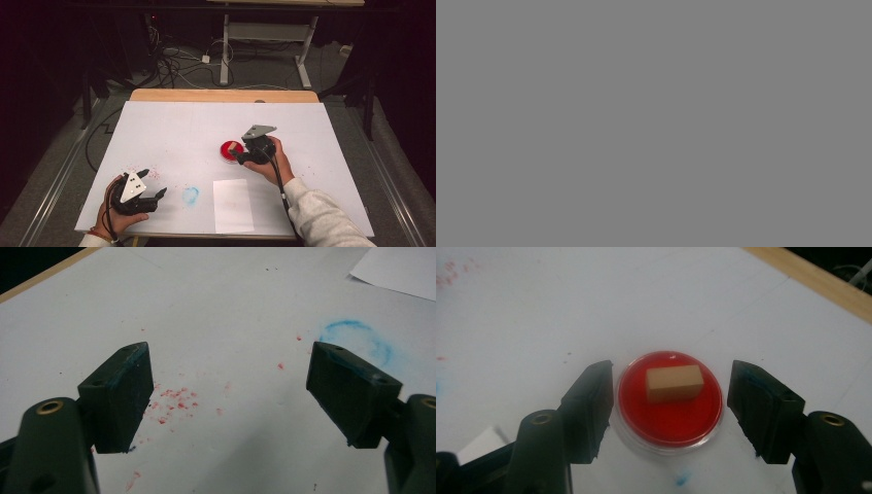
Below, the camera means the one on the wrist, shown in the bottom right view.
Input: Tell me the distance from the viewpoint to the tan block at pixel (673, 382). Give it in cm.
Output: 14.0
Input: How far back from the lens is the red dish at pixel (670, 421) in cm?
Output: 15.1
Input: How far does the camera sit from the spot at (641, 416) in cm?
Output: 15.1
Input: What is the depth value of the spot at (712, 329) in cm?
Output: 21.8
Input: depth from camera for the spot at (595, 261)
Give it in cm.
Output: 26.1
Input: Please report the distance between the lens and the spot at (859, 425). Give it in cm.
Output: 17.7
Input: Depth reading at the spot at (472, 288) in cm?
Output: 22.1
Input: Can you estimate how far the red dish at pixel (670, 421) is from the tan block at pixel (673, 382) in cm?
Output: 2.9
